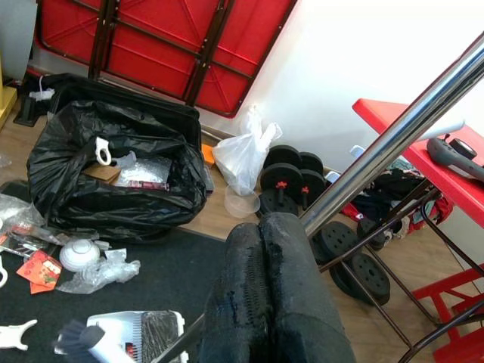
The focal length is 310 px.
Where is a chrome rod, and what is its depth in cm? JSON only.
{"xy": [392, 139], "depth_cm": 15.9}
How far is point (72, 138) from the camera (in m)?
0.863
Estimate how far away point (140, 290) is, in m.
0.849
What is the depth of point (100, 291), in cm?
79.6
